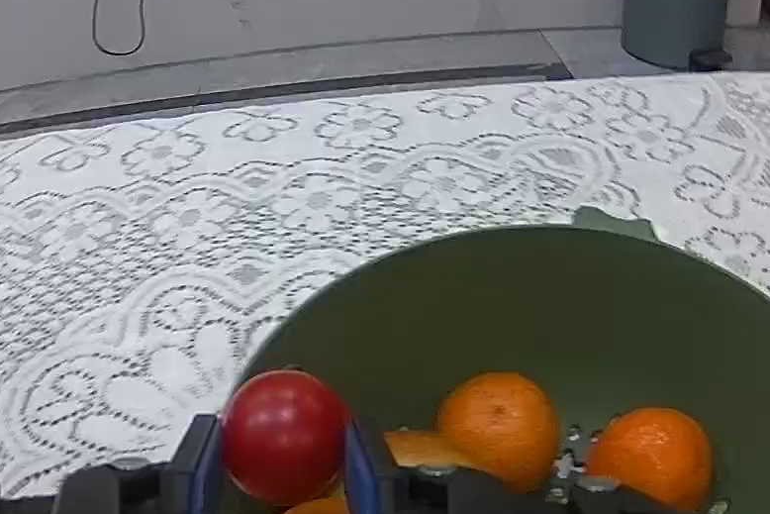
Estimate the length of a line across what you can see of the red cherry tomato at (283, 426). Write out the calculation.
True size ≈ 2.7 cm
Edge pixels: (276, 504), (289, 370)
Size in the image = √((289 - 276)² + (504 - 370)²) = 135 px
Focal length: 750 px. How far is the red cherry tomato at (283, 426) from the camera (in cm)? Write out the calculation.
Distance from the camera = focal length · true size / size in the image = 750 · 2.7 / 135 = 15.0 cm
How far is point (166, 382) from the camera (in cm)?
34.2
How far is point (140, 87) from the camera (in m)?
1.684
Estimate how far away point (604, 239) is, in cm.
25.5
